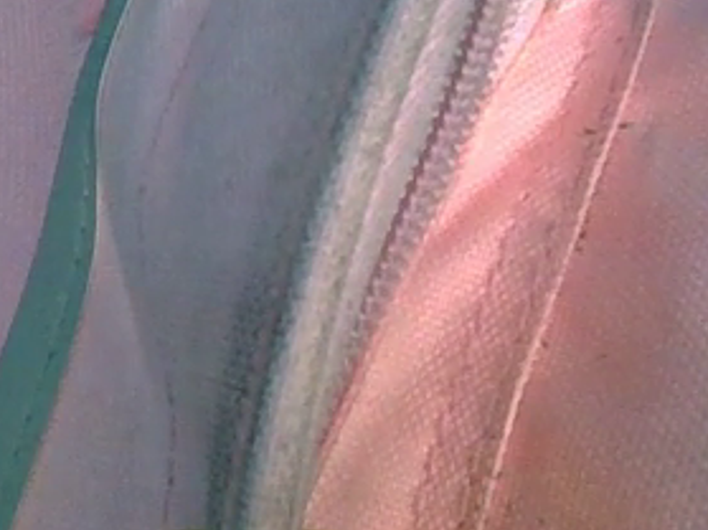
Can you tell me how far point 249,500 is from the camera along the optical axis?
7.6 centimetres

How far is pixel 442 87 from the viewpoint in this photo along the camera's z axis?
0.288 feet

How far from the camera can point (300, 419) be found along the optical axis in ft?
0.258

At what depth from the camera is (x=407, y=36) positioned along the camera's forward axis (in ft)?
0.284
